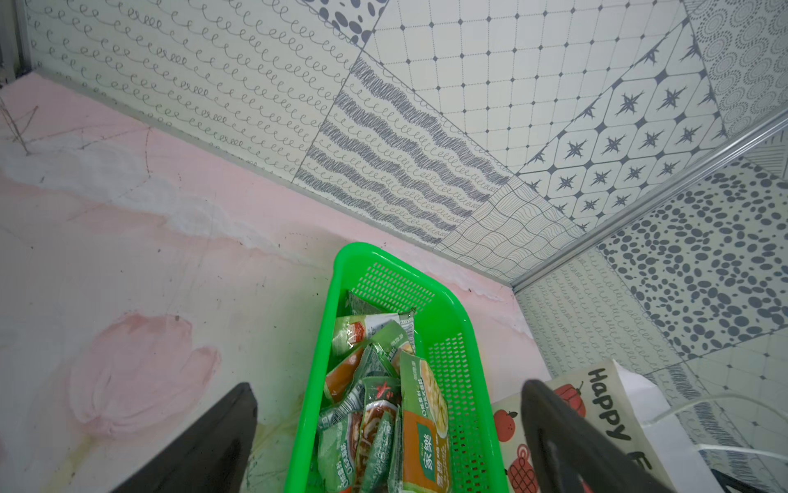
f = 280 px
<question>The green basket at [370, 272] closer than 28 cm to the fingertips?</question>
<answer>Nope.</answer>
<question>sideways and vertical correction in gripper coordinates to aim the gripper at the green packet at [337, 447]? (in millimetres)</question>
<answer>To center the green packet at [337, 447] on the tool axis, the gripper moves 50 mm to the left and 206 mm down.</answer>
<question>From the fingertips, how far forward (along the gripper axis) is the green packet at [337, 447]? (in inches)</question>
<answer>Estimated 3.7 in.</answer>
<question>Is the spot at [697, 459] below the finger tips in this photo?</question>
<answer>Yep.</answer>
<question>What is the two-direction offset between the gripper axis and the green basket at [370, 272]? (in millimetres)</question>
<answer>Move 29 mm to the left and 157 mm down.</answer>
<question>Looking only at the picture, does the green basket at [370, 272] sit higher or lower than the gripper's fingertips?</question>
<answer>The green basket at [370, 272] is higher in the picture.</answer>
